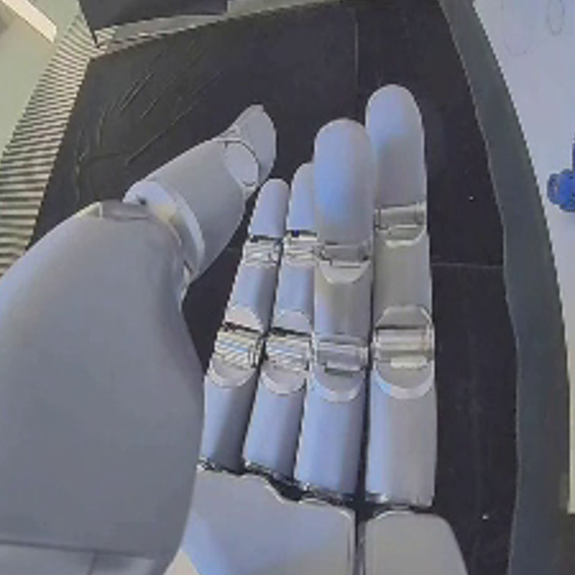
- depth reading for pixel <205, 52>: 104 centimeters
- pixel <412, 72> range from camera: 92 centimeters
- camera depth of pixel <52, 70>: 115 centimeters
